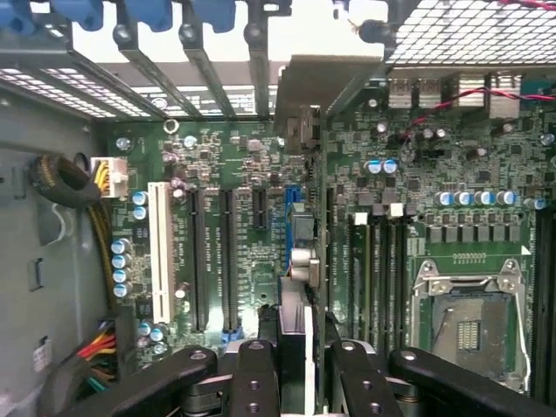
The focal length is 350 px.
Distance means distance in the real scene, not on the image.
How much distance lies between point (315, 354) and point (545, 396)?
0.217 m

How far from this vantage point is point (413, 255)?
0.729ft

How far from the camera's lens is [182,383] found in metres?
0.088

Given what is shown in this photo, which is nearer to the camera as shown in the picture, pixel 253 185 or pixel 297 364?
pixel 297 364

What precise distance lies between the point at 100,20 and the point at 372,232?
17.7 centimetres

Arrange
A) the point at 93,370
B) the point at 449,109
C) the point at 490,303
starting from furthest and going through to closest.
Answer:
the point at 490,303, the point at 449,109, the point at 93,370

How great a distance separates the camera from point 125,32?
0.348ft

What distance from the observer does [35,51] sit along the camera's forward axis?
4.18 inches

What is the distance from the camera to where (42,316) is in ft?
0.535

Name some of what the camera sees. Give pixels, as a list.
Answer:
- mesh vent [471,29]
- gpu [301,245]

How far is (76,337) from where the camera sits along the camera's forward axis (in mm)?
189

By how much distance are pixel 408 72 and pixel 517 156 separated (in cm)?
9.8

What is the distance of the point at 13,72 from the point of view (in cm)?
12.2

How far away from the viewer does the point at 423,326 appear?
22.4 centimetres

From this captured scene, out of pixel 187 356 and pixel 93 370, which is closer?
pixel 187 356

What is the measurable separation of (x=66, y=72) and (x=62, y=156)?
6.2cm

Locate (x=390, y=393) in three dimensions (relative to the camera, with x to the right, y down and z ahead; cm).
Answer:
(2.6, 4.3, 7.9)

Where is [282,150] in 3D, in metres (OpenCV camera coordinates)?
(0.003, -0.036, 0.218)
